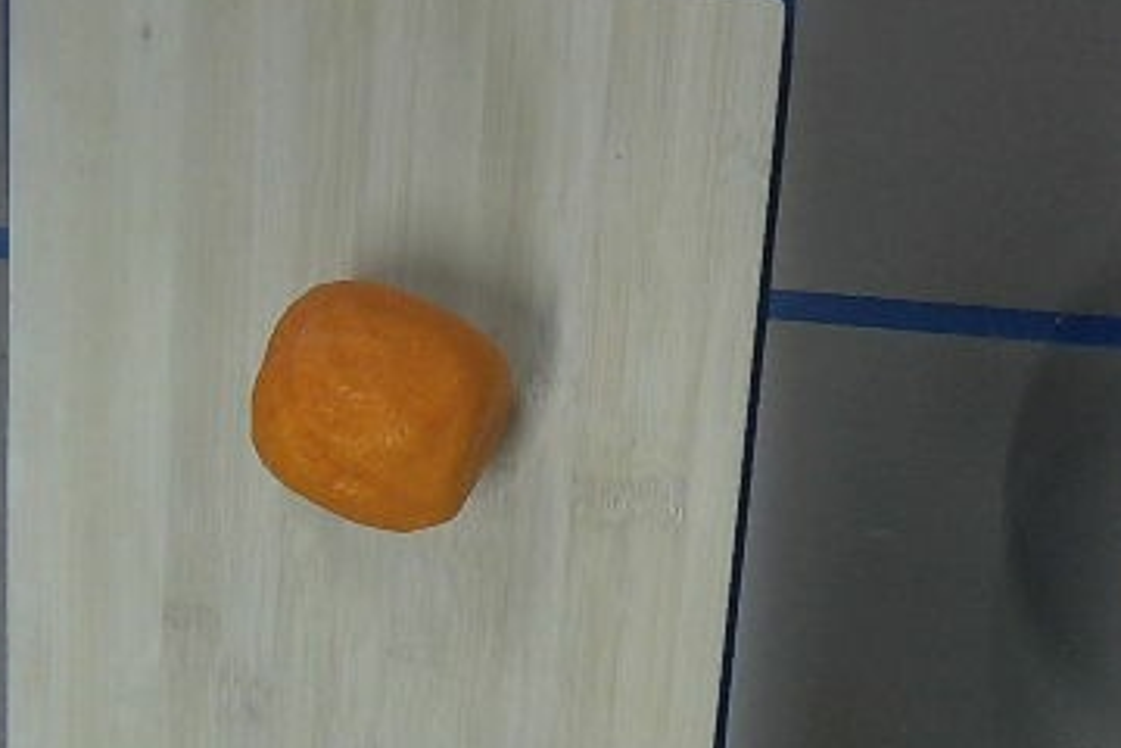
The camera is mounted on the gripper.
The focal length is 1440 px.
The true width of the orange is 7.2 centimetres.
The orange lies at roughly 41.1 centimetres from the camera.
